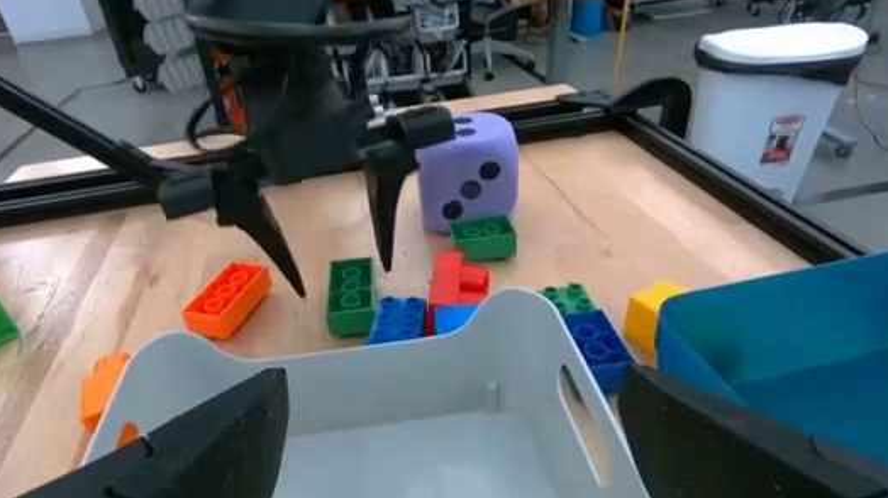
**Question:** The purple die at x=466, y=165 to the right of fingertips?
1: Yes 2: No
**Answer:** 1: Yes

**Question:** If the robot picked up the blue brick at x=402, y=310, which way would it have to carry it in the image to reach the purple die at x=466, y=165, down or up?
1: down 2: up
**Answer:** 2: up

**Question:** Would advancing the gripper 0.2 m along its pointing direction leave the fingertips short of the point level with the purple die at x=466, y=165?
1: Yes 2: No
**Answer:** 1: Yes

